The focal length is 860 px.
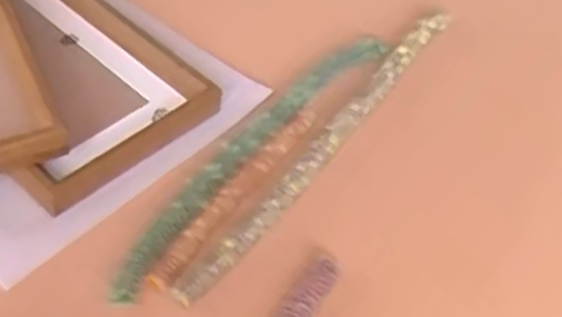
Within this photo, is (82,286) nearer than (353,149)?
Yes

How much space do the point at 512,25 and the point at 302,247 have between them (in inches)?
12.12

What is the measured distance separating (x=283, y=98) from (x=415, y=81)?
0.108 m

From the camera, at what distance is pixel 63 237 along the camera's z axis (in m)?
0.512

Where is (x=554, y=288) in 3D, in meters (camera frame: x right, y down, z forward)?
(0.164, 0.079, 0.546)

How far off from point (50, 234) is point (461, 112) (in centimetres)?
30.7

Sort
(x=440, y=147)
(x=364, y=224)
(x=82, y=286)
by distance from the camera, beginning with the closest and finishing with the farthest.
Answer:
(x=82, y=286) < (x=364, y=224) < (x=440, y=147)

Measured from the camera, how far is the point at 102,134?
0.555m

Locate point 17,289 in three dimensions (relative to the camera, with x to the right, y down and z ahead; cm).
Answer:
(-15.3, 7.6, 48.1)

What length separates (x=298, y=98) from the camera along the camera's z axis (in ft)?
1.992

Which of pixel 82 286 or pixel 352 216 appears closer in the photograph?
pixel 82 286

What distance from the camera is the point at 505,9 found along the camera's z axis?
73.8cm

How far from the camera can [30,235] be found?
19.88 inches

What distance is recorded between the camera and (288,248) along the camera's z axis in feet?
1.718

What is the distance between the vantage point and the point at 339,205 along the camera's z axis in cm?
55.1

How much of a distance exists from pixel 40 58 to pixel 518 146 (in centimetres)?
33.7

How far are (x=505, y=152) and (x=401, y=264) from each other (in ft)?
0.440

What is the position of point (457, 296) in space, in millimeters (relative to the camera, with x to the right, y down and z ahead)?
(104, 83, 533)

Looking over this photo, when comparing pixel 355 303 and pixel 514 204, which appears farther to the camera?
pixel 514 204

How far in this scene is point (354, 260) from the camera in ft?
1.740

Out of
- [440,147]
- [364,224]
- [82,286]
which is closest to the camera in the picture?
[82,286]

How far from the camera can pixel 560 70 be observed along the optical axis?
2.279 feet

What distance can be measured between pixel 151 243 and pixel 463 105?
264 mm
